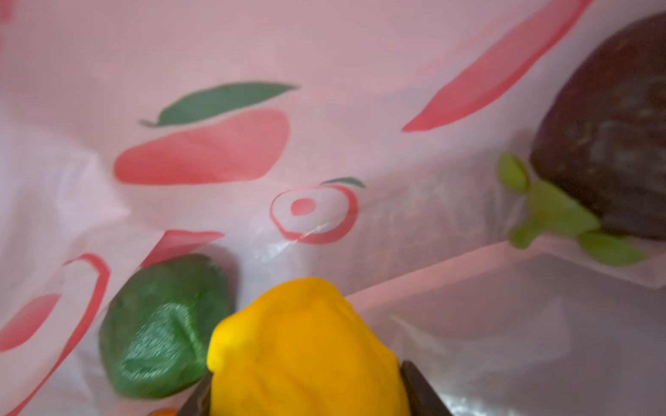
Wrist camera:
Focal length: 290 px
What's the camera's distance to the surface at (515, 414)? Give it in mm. 118 millimetres
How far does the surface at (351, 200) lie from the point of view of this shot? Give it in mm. 167 millimetres
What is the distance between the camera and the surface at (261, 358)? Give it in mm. 78 millimetres
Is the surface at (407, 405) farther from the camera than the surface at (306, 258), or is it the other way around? the surface at (306, 258)
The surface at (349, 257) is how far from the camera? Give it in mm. 161 millimetres
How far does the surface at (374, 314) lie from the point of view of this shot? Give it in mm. 149 millimetres
